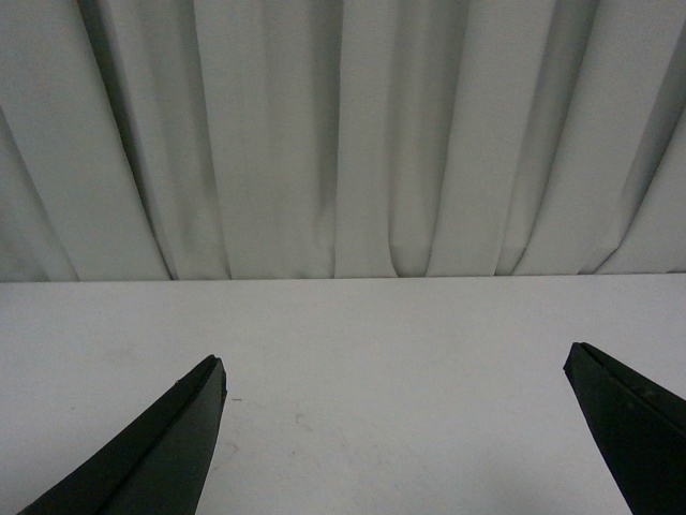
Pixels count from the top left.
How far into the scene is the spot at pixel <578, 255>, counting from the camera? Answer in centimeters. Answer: 55.6 centimeters
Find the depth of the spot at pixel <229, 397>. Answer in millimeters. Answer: 414 millimeters
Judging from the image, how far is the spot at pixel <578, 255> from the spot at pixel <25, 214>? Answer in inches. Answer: 28.0 inches
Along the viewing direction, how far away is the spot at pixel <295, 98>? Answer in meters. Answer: 0.446 meters
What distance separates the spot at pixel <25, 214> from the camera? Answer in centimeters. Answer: 53.3 centimeters
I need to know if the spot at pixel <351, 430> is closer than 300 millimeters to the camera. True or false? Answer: false
